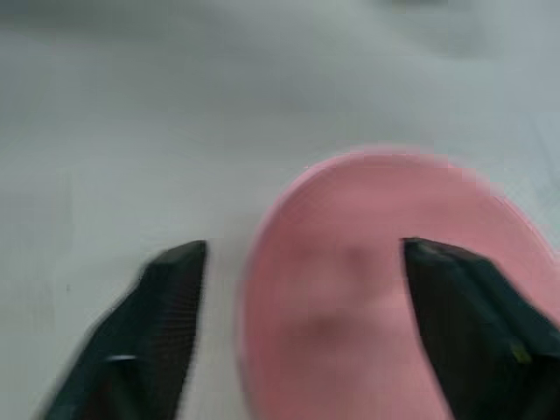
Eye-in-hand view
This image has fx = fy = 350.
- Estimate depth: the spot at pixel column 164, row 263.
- The camera is 7.7 centimetres from the spot at pixel column 164, row 263.
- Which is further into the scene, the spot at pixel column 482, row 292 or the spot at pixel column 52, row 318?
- The spot at pixel column 52, row 318 is farther.
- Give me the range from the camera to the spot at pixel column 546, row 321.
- That's 5.9 centimetres.
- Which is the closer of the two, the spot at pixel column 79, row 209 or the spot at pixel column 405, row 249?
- The spot at pixel column 405, row 249 is in front.
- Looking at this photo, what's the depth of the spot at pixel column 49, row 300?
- Roughly 14.4 centimetres.
